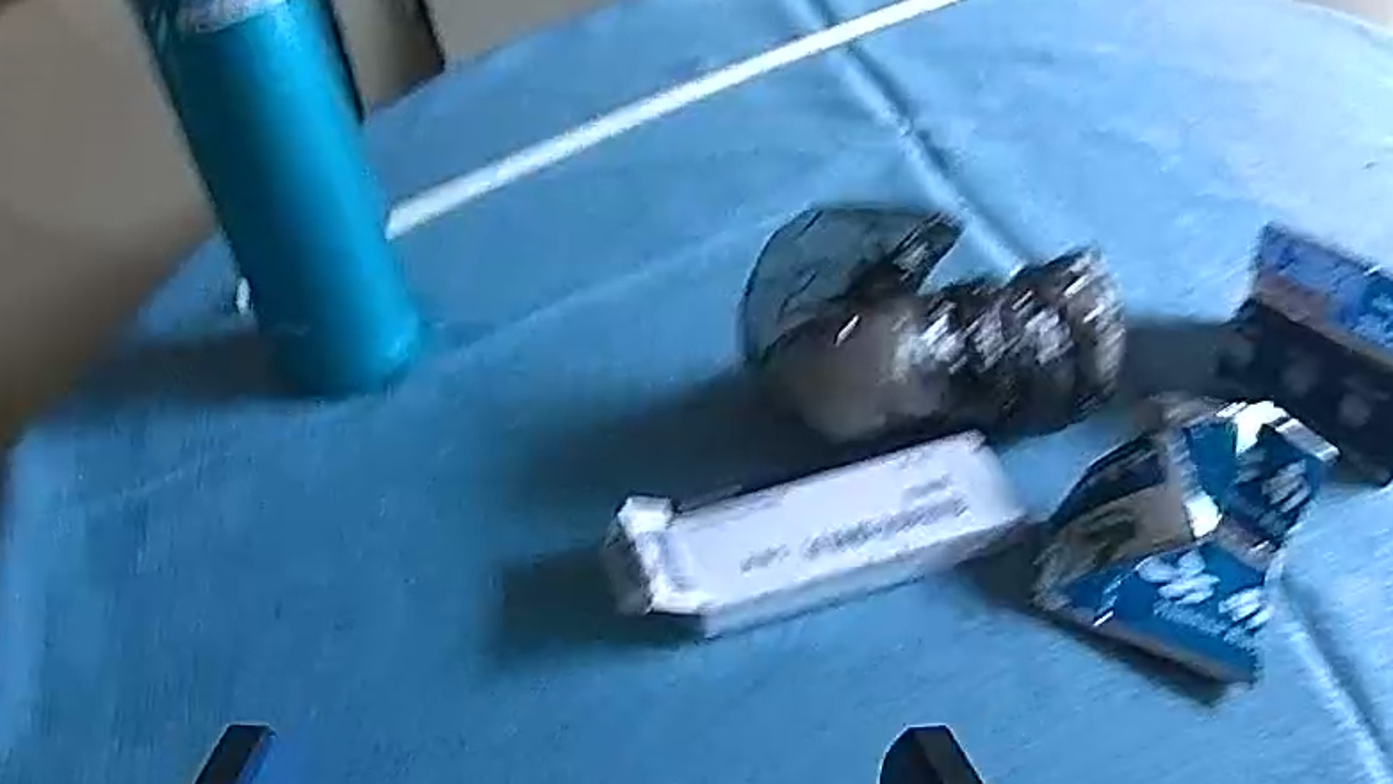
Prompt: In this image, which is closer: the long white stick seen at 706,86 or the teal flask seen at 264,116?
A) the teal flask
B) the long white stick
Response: A)

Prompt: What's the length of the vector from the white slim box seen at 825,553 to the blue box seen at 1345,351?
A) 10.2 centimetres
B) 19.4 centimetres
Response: B)

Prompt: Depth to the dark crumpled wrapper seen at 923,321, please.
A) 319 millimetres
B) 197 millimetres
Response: A)

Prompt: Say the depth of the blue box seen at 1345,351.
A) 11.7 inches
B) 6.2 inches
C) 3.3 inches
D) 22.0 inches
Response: A)

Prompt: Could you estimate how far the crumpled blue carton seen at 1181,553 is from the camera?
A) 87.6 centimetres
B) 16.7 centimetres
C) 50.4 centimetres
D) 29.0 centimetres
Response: D)

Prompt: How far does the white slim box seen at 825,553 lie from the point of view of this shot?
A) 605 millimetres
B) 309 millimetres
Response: B)

